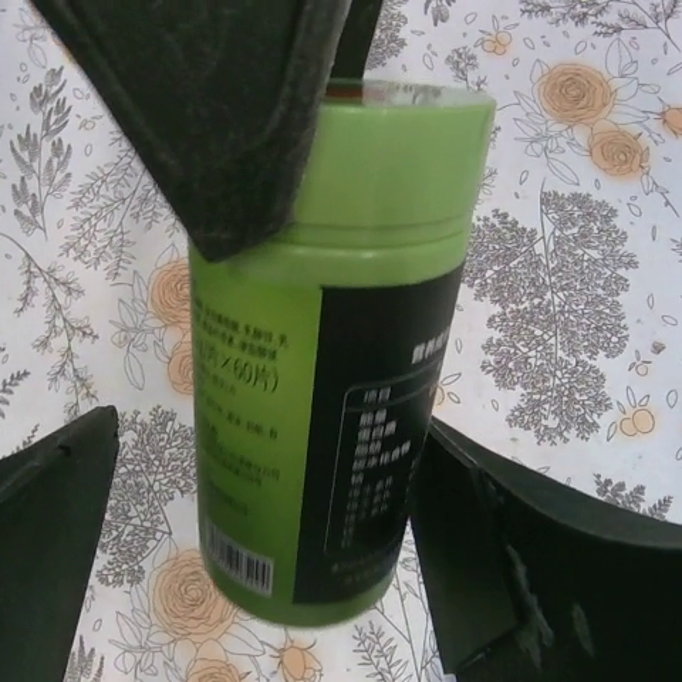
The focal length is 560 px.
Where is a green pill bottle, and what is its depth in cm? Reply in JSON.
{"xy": [320, 327], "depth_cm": 8.3}
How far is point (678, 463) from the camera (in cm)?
25.1
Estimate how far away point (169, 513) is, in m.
0.264
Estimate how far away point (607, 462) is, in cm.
25.4
